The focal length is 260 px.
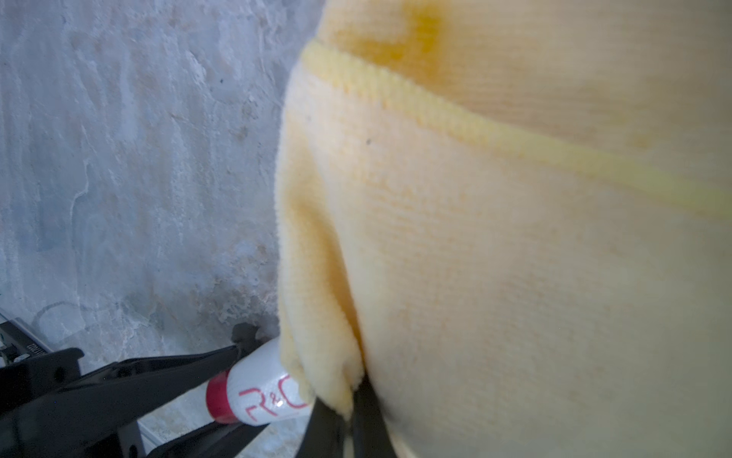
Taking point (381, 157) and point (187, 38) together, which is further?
point (187, 38)

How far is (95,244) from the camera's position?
19.6 cm

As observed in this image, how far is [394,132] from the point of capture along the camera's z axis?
0.184 feet

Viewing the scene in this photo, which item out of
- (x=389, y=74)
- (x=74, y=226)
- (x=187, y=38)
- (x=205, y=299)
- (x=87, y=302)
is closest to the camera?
(x=389, y=74)

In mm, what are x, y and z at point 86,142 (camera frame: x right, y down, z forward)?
(-175, -53, 167)

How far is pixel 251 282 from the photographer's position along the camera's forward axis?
0.457ft

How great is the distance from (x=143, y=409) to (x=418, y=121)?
0.147 meters

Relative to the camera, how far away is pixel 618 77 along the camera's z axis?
0.058 meters

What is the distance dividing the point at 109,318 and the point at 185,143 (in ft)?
0.608

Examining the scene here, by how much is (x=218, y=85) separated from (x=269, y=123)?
1.23 inches

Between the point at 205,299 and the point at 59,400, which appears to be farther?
the point at 205,299

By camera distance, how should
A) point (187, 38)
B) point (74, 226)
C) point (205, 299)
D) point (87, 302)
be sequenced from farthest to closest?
point (87, 302)
point (74, 226)
point (205, 299)
point (187, 38)

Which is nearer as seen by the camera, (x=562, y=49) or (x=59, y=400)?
(x=562, y=49)

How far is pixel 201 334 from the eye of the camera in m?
0.170

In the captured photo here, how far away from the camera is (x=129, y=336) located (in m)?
0.212

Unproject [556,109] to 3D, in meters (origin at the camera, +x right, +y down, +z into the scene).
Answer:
(0.048, -0.026, 0.060)

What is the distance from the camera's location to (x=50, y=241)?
0.739 feet

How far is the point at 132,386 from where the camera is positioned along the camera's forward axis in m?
0.105

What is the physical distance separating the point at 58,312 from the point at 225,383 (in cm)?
27.8

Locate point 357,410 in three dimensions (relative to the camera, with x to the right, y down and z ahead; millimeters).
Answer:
(1, 45, 68)

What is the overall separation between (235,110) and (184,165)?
4.6 centimetres

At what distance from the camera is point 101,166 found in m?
0.168

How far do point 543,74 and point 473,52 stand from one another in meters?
0.017
